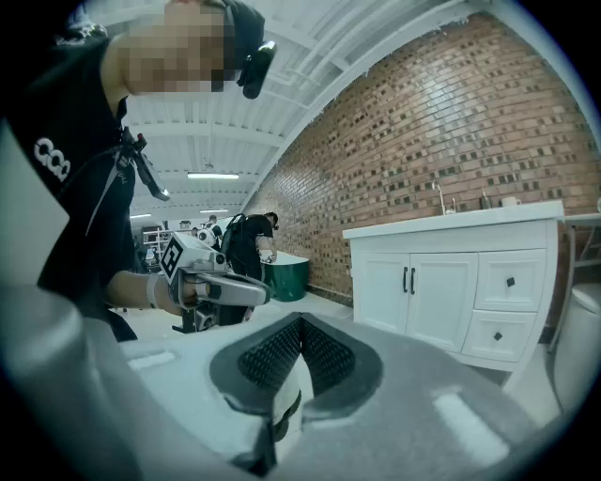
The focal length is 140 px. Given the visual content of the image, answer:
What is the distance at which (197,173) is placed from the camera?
8.362 feet

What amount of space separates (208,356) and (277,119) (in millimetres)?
3053

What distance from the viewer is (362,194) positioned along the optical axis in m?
1.245

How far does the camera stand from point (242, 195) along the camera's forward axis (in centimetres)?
502.9

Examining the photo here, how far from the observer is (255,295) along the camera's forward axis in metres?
0.170

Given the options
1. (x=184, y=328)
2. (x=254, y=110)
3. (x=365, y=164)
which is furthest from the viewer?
(x=254, y=110)

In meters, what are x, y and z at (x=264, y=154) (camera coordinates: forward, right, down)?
(3.085, -0.899, -2.047)

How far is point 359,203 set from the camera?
1.280 meters

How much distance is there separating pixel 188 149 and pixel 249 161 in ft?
4.817

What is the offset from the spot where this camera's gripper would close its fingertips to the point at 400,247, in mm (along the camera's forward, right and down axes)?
(483, 474, -12)

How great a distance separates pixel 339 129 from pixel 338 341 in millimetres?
1882

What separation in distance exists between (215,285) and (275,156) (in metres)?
3.221

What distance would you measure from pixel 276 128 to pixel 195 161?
2.104 metres

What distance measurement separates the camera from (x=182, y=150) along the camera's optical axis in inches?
87.22

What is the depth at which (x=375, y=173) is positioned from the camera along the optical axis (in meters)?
1.104

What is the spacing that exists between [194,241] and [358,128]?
1.654m

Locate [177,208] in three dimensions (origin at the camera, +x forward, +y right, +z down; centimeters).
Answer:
(445.2, -483.0, -120.7)

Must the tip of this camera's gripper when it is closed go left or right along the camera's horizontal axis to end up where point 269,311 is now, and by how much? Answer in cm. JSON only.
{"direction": "left", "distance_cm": 36.3}

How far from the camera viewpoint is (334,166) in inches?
58.63

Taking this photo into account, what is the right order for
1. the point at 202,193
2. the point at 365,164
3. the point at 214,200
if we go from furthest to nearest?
1. the point at 214,200
2. the point at 202,193
3. the point at 365,164

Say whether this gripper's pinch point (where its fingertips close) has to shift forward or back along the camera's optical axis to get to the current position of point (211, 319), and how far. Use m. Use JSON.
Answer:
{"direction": "forward", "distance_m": 0.082}

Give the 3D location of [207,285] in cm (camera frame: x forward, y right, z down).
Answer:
(17.0, -13.0, 6.4)

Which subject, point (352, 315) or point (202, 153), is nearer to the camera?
point (352, 315)

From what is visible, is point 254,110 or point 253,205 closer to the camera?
point 254,110

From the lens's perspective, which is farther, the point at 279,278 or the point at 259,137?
the point at 259,137

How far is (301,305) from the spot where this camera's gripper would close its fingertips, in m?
1.763

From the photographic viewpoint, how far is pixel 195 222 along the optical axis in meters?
4.964
